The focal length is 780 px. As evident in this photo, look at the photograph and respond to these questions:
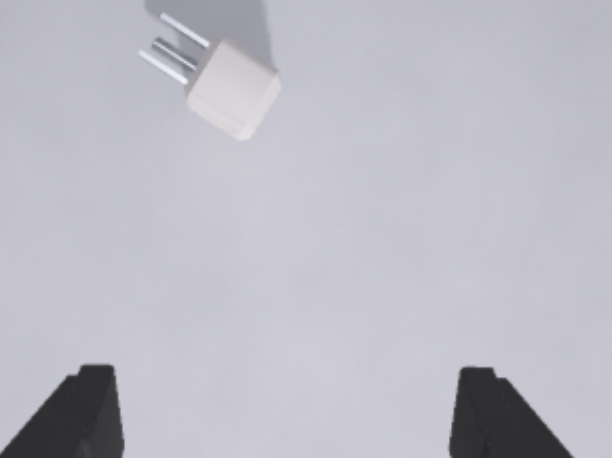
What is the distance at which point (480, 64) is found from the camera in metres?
0.27

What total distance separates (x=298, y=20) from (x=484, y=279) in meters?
0.11

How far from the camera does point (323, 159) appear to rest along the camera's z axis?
262 millimetres

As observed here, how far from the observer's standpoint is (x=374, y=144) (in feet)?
0.86

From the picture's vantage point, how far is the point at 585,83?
269mm

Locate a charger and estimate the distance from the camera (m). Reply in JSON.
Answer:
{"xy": [220, 81], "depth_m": 0.231}

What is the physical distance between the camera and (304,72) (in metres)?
0.26

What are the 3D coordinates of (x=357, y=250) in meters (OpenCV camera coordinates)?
(0.018, 0.007, 0.264)

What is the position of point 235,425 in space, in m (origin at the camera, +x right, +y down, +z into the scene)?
(-0.024, 0.068, 0.262)

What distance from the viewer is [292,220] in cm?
26.2

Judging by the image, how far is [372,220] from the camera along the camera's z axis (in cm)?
26.4

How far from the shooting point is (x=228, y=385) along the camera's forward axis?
0.859 feet
